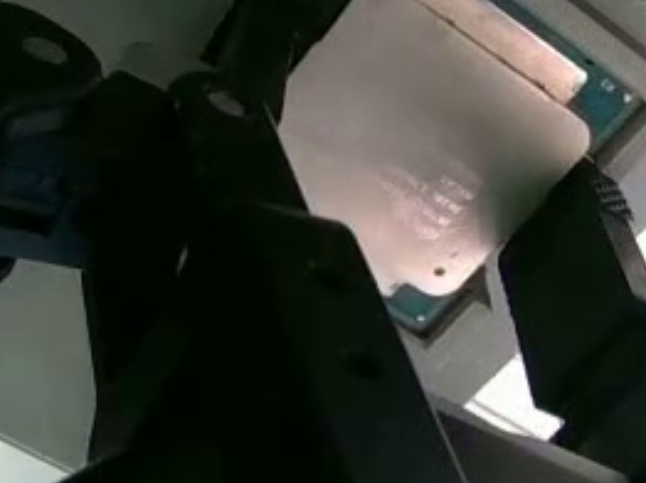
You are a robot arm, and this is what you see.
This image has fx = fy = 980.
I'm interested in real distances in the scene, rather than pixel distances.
The estimated distance from the spot at pixel x=457, y=237 to the spot at pixel x=94, y=146 is 7 cm.
distance from the spot at pixel x=284, y=129 to the cpu near x=435, y=136 is roughly 2 cm
Looking through the camera, the spot at pixel x=57, y=80 is about 11 cm away.
Relative to the camera, the spot at pixel x=454, y=346 is deeper than the cpu near x=435, y=136 by 3 cm.
A straight line from the spot at pixel x=87, y=171 to the spot at pixel x=430, y=296 would be 7 cm long.
Comparing the spot at pixel x=430, y=296 with the spot at pixel x=87, y=171, the nearer to the camera is the spot at pixel x=87, y=171.
The range from the camera to the spot at pixel x=457, y=237 is 15 cm.
